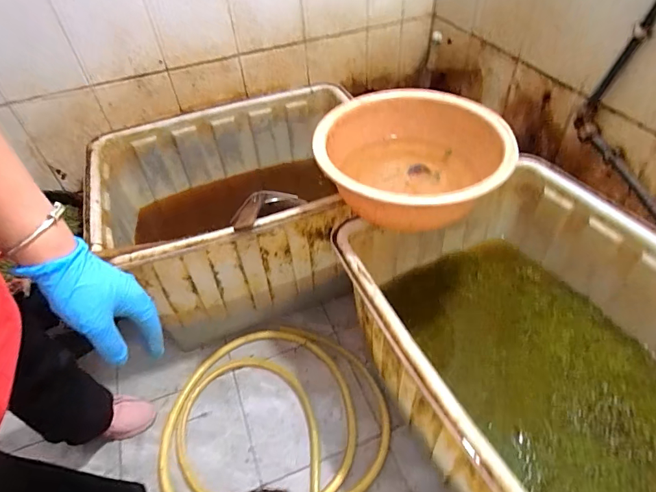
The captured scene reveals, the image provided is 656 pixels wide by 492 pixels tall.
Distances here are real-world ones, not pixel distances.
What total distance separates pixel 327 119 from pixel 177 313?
57.1cm

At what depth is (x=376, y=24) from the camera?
1185 millimetres

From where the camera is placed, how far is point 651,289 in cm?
81.0

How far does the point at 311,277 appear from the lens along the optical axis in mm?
1044

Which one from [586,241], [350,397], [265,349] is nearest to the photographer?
[586,241]

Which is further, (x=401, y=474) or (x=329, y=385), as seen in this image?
(x=329, y=385)

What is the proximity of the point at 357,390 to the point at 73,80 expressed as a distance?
1068 mm

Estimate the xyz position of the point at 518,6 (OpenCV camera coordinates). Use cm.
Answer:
(48.4, -60.7, 105.1)

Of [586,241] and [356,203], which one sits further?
[586,241]

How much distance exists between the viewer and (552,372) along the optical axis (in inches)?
33.23

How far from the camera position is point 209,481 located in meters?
0.932

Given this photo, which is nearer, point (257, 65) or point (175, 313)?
point (175, 313)

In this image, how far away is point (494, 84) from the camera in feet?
3.799

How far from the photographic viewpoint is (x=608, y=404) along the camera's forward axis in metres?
0.783

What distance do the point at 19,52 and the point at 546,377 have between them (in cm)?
137.7

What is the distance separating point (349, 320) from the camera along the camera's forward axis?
1198 millimetres

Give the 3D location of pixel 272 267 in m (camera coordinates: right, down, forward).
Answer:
(-0.135, 0.053, 1.005)

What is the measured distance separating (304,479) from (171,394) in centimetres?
40.8

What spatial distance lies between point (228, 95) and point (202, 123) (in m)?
0.113

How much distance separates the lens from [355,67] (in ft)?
4.120

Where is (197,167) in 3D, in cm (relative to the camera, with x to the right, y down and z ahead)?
(-41.0, -24.6, 129.1)

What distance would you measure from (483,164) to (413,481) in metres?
0.700

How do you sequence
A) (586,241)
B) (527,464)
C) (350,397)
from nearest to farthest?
1. (527,464)
2. (586,241)
3. (350,397)
